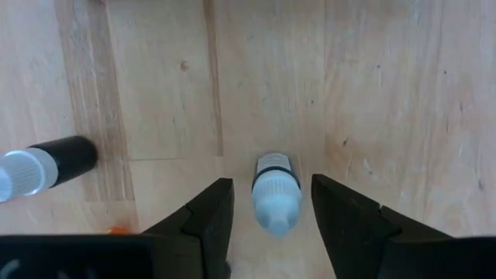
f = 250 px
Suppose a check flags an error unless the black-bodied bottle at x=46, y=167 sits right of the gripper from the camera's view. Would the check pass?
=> No
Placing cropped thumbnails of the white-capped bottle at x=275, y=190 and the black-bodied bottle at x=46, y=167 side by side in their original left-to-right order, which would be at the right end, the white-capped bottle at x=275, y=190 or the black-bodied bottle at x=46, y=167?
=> The white-capped bottle
